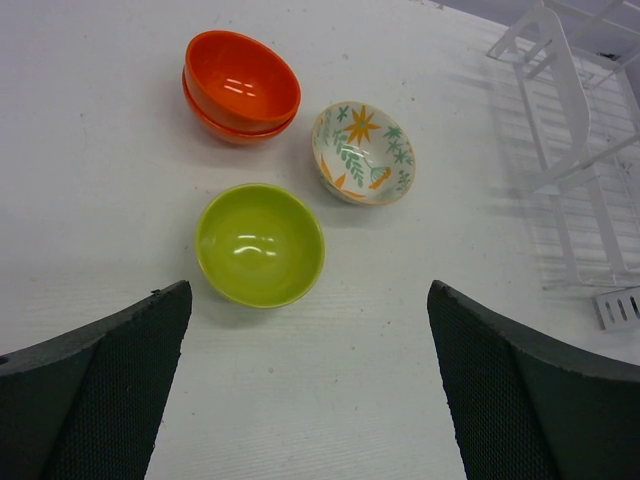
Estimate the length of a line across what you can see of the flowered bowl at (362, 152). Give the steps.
Real size: about 11.1 cm
Opposite edges: (358, 102), (369, 204)
Size in pixels = sqrt((369 - 358)^2 + (204 - 102)^2) = 103 px
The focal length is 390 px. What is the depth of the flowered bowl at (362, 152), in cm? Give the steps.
Distance from the camera = focal length * real size / size in pixels = 390 * 11.1 / 103 = 42.0 cm
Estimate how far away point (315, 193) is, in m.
0.431
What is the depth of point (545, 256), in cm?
53.5
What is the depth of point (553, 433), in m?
0.069
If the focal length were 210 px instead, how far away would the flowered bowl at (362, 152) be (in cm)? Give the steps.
Distance from the camera = focal length * real size / size in pixels = 210 * 11.1 / 103 = 22.6 cm
